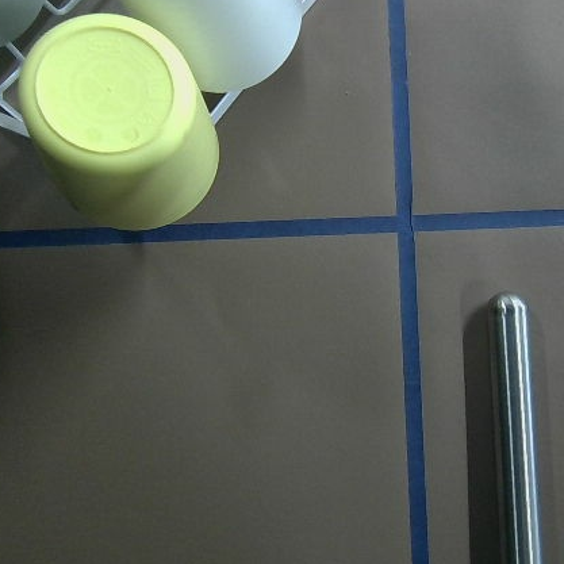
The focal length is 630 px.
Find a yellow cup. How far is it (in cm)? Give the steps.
Position in the image: (118, 122)
Endpoints: (41, 156), (196, 86)
Size in pixels = sqrt((196 - 41)^2 + (156 - 86)^2) = 170 px
True size ≈ 5.8 cm
Depth = focal length * true size / size in pixels = 630 * 5.8 / 170 = 21.5 cm
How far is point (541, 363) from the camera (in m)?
0.369
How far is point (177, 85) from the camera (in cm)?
21.7
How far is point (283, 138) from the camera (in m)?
0.370
